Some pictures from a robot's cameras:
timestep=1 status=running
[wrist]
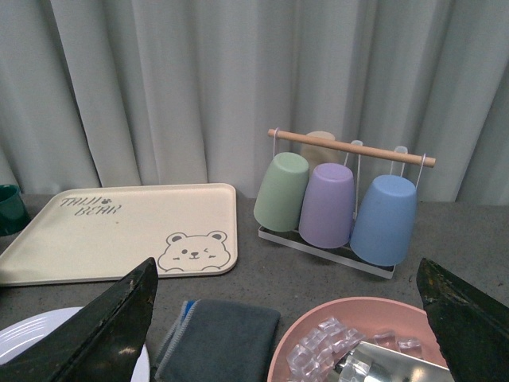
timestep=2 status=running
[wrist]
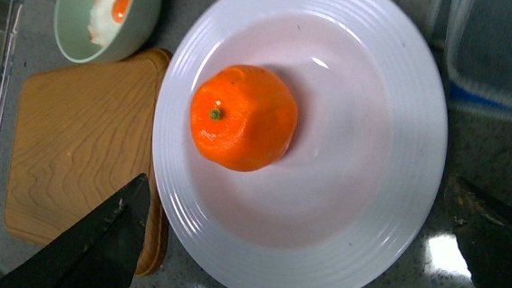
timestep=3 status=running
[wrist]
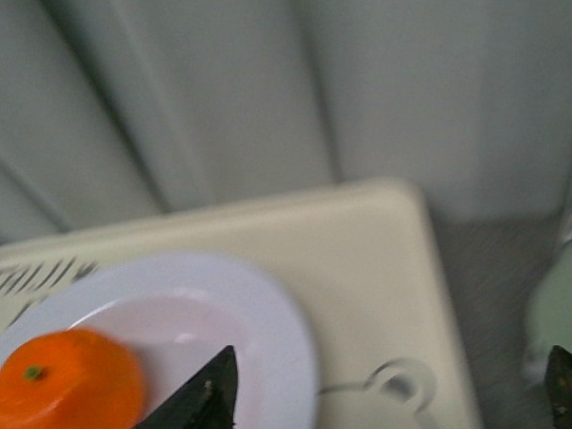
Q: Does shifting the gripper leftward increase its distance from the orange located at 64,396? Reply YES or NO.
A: NO.
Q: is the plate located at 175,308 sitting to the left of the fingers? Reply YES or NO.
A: YES.
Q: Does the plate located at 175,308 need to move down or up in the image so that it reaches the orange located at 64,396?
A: down
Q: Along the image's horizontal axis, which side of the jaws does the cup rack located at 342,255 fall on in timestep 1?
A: right
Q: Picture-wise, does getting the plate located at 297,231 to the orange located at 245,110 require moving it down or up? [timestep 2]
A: up
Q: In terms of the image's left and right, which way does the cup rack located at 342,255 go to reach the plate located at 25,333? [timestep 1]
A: left
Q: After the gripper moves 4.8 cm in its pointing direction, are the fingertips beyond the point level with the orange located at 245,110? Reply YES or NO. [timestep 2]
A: NO.
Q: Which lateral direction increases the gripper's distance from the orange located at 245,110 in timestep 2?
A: right
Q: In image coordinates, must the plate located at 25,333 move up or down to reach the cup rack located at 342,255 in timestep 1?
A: up
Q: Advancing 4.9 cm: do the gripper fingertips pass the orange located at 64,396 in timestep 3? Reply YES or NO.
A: NO.
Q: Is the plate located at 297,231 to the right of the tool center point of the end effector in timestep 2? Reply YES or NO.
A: YES.
